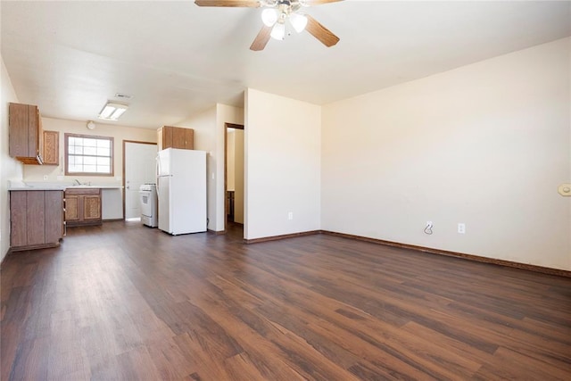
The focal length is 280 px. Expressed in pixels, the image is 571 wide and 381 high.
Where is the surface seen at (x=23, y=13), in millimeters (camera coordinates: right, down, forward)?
(-2290, -1545, 2424)

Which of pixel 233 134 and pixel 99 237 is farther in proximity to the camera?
pixel 233 134

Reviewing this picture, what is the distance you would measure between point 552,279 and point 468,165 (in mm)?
1448

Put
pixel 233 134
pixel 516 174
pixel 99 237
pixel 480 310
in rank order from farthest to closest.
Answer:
pixel 233 134
pixel 99 237
pixel 516 174
pixel 480 310

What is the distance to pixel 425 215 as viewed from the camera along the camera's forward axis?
3908 millimetres

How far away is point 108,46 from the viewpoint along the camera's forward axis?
9.86ft

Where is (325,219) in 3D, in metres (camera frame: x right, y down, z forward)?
(0.77, 0.57, 5.35)

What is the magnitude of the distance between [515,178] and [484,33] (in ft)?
5.29

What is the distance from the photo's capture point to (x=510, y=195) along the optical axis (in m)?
3.18

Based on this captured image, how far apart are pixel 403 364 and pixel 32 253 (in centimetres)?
459

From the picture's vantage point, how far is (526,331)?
178 centimetres

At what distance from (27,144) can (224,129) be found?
2.88 m

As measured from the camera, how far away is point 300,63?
11.3 feet

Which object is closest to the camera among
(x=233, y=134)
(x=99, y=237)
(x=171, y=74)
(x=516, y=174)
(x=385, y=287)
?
(x=385, y=287)

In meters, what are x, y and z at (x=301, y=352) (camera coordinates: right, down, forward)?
(0.09, 0.91, 1.56)

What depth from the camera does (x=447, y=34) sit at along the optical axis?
2762 millimetres

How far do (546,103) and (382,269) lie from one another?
8.17 ft

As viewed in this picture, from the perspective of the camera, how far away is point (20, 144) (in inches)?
150

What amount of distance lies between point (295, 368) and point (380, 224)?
3373 mm

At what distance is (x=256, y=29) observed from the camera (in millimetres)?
2707

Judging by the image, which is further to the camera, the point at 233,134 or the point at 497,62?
the point at 233,134

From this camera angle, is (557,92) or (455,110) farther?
(455,110)

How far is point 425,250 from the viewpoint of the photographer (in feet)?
12.8
